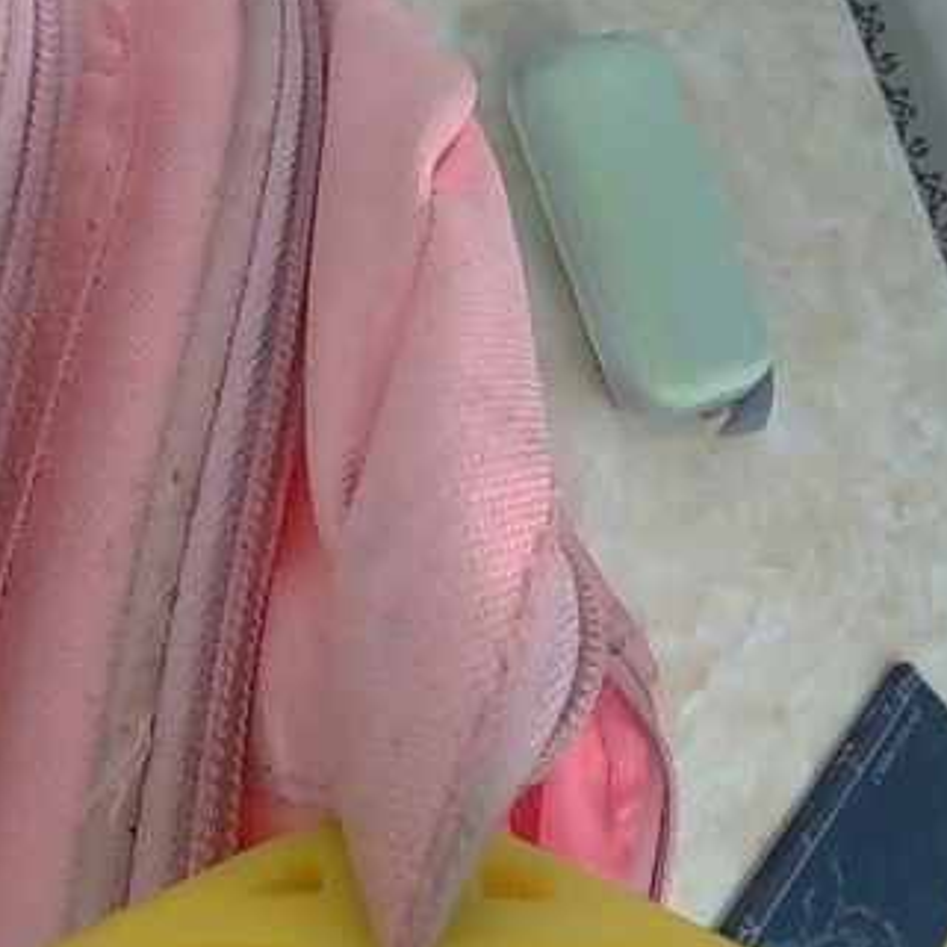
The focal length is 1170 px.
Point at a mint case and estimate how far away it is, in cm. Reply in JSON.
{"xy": [641, 222], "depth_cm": 50.2}
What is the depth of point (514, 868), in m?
0.083
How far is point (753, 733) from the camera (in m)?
0.527
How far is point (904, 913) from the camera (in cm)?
52.1
